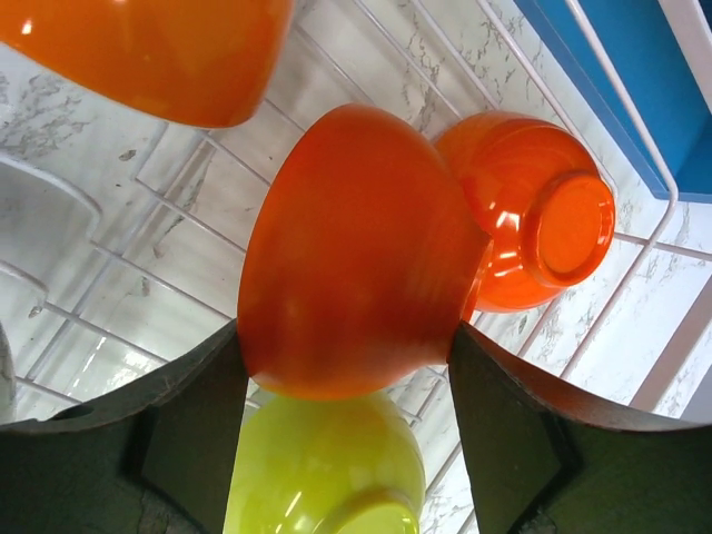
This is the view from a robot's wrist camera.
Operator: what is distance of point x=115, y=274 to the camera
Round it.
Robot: 20 cm
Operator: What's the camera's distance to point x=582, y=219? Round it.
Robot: 20 cm
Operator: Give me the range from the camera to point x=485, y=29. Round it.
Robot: 24 cm
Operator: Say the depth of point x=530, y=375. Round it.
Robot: 9 cm
